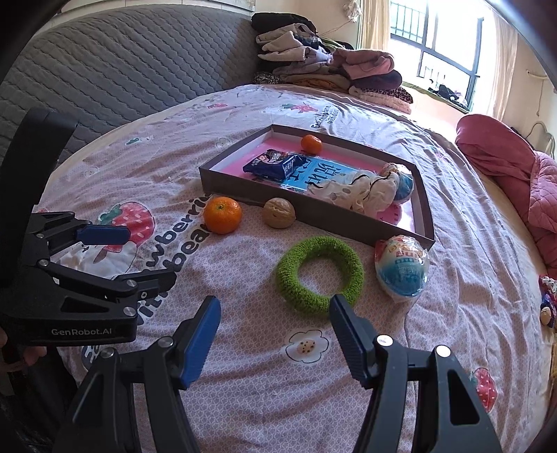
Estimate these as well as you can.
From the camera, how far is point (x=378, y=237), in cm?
I'd estimate 20.7 centimetres.
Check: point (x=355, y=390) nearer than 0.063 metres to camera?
no
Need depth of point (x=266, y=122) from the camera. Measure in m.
Estimated at 0.463 metres.
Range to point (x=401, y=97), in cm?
Point (x=401, y=97) sits about 85.3 centimetres away.
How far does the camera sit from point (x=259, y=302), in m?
0.168 metres, roughly.
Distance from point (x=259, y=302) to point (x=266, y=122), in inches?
Around 17.8 inches, point to point.
